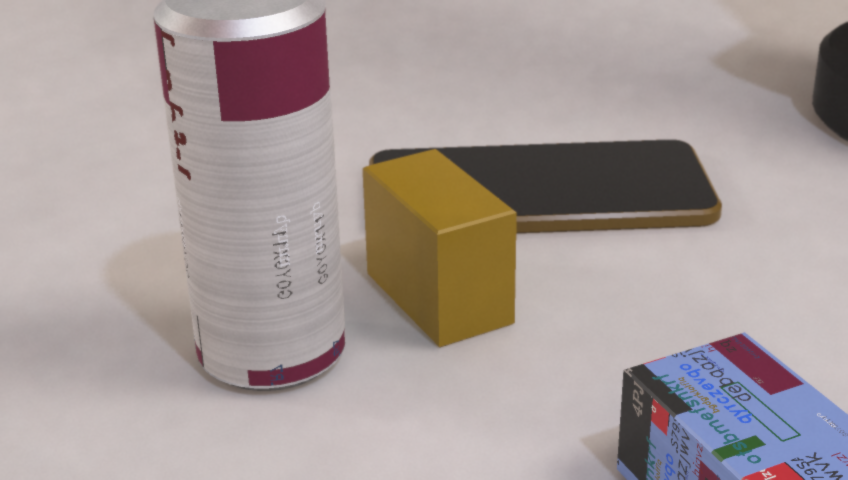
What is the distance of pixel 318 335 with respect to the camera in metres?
0.445

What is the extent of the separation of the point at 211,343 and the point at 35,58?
34.4 cm

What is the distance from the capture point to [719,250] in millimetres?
528

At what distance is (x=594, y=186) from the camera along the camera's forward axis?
1.841ft

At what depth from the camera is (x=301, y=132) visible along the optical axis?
16.01 inches

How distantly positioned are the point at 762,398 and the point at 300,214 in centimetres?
15.3

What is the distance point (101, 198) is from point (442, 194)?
18.3 cm

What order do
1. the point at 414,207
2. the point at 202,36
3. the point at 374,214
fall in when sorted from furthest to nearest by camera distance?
the point at 374,214 > the point at 414,207 > the point at 202,36

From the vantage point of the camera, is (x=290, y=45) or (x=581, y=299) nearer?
(x=290, y=45)

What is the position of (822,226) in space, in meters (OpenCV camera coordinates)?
(0.165, -0.006, 0.544)

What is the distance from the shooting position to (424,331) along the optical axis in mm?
479

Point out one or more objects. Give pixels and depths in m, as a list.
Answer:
- block (440,246): 0.451 m

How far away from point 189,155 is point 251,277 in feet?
0.147

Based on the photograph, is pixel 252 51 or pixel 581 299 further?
pixel 581 299

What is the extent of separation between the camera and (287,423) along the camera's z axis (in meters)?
0.435

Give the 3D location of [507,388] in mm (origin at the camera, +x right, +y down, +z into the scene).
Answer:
(29, 51, 450)

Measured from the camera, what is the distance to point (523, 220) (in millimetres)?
539

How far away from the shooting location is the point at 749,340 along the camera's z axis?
40.3 centimetres
